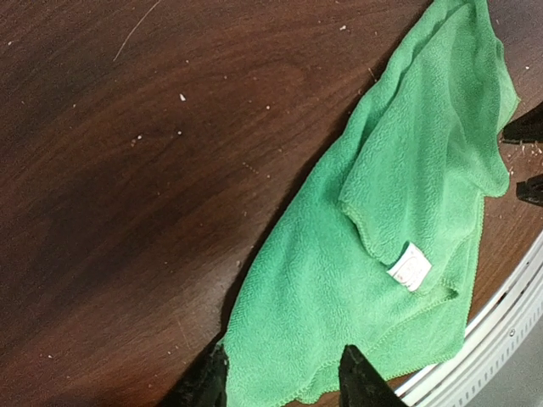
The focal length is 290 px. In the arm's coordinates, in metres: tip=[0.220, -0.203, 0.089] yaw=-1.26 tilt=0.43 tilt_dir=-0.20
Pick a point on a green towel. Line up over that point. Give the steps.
Green towel: pixel (410, 171)
Where the gripper would land: (255, 296)
Error right in the image ≈ 0.098 m
Error up in the image ≈ 0.075 m
Image right, in the arm's axes = (cos(yaw), sin(yaw)) = (cos(-1.26), sin(-1.26)) = (0.306, -0.952)
Image up, in the arm's axes = (-sin(yaw), cos(yaw)) = (0.952, 0.306)
Move = error right · image right + error up · image up = 0.098 · (0.306, -0.952) + 0.075 · (0.952, 0.306) = (0.101, -0.070) m
Target = tip + move = (0.220, -0.203) + (0.101, -0.070) = (0.321, -0.273) m
Length of the move = √(0.101² + (-0.070)²) = 0.123 m
Already lined up (within 0.02 m)? 0.123 ≥ 0.02, so no
